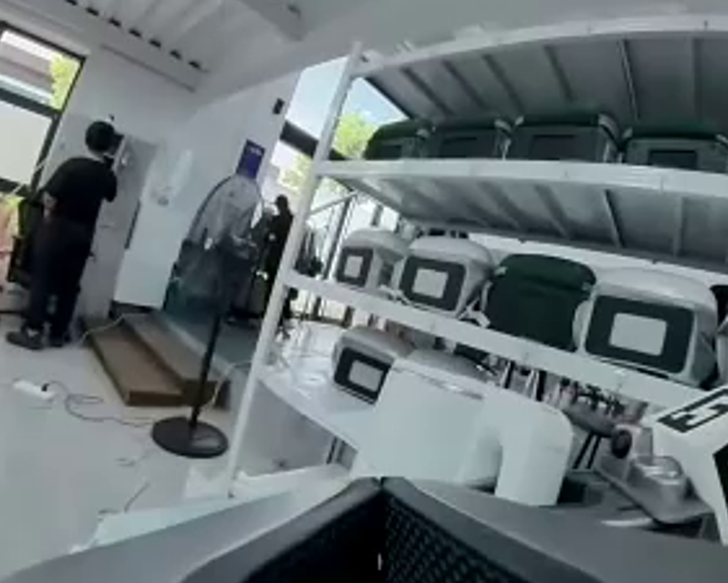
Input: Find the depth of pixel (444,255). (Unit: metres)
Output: 1.20
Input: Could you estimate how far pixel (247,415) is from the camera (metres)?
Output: 1.48
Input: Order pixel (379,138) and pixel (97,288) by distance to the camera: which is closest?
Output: pixel (379,138)
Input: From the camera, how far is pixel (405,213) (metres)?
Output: 1.80
